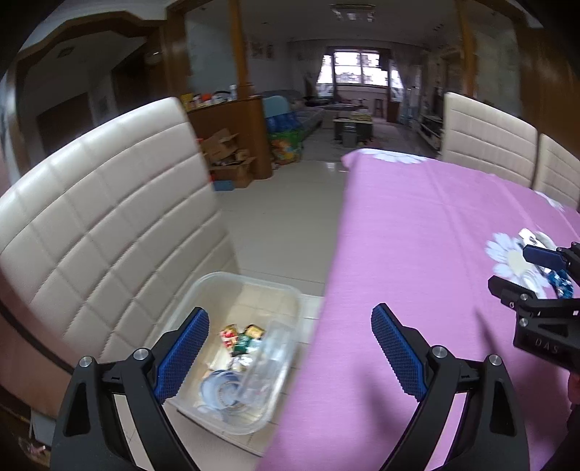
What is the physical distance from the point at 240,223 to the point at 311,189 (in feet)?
2.359

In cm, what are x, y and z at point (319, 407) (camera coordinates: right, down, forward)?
(2.0, 11.0, 12.2)

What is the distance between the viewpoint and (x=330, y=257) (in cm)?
129.9

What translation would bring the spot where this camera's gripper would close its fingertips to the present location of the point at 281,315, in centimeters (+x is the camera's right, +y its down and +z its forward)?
(-1.6, 10.7, 31.1)

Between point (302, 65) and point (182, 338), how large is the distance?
243.11 inches

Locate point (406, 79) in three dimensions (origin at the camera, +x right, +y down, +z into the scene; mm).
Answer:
(2722, -3893, 3577)

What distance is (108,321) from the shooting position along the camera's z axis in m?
0.217

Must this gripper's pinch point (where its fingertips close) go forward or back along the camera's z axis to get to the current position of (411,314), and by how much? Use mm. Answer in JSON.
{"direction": "forward", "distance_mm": 36}

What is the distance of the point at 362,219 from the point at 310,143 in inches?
126.47

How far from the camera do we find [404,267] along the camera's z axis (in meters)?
0.207

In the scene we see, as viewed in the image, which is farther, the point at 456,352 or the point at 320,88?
the point at 320,88

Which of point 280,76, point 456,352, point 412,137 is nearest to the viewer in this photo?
point 456,352

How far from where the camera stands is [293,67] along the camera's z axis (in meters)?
4.301

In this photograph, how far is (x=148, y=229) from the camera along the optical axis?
294 mm

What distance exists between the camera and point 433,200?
0.983 ft

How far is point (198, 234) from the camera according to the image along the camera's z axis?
39.5 centimetres

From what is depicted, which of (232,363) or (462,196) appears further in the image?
(232,363)

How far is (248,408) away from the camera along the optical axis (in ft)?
1.068

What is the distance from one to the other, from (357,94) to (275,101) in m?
3.630

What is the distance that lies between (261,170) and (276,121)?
0.625m

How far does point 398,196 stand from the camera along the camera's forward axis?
313mm

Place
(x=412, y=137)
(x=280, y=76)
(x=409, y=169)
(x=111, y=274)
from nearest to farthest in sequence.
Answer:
(x=111, y=274), (x=409, y=169), (x=412, y=137), (x=280, y=76)

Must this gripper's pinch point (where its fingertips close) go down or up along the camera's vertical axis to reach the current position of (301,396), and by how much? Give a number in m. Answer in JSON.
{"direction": "down", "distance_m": 0.073}

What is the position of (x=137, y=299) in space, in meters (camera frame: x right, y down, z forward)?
(-0.232, 0.082, 0.276)

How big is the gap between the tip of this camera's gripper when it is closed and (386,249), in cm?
14.9

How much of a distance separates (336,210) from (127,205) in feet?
5.079
